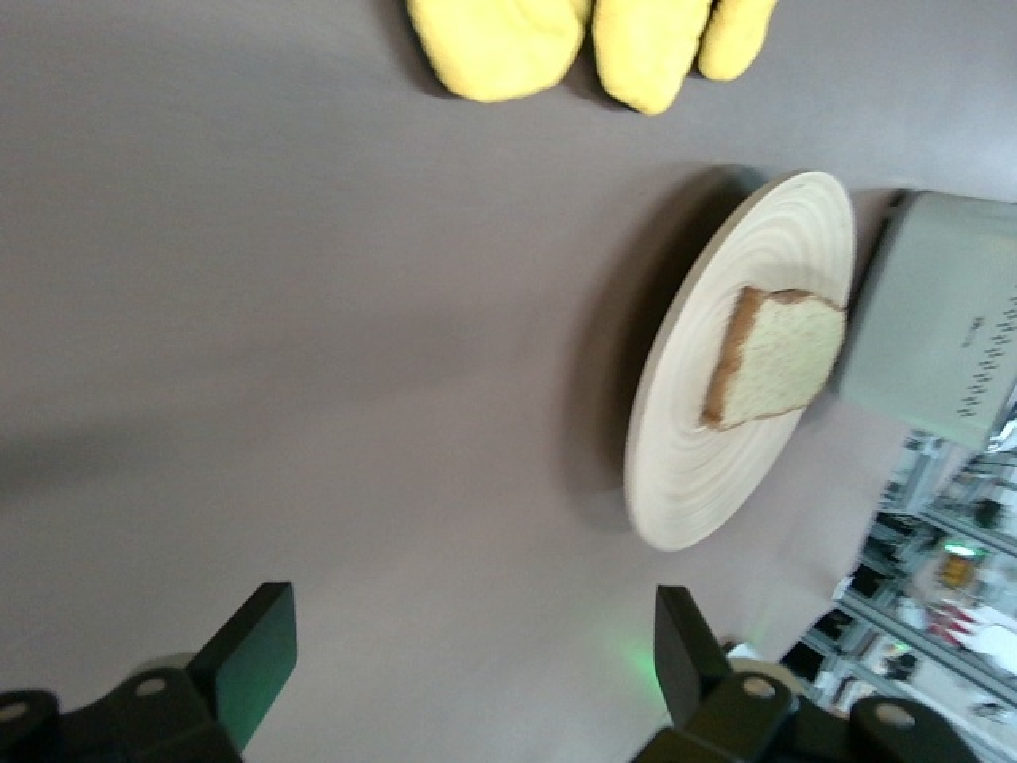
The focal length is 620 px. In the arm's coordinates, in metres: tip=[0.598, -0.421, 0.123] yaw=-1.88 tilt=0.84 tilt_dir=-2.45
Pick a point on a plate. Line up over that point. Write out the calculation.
Plate: at (788, 237)
Spot straight below the gripper: (267, 434)
Offset right in the picture ≈ 0.381 m
Offset up in the picture ≈ 0.011 m
Picture right, in the arm's axes = (cos(yaw), sin(yaw)) = (cos(-1.88), sin(-1.88)) = (-0.304, -0.953)
Picture up, in the arm's axes = (-sin(yaw), cos(yaw)) = (0.953, -0.304)
Move = offset right × picture right + offset up × picture up = 0.381 × (-0.304, -0.953) + 0.011 × (0.953, -0.304) = (-0.105, -0.366) m
Target = tip + move = (0.598, -0.421) + (-0.105, -0.366) = (0.493, -0.787) m
Distance to move = √((-0.105)² + (-0.366)²) = 0.381 m
Lined up to begin with (within 0.02 m)? 0.381 ≥ 0.02, so no
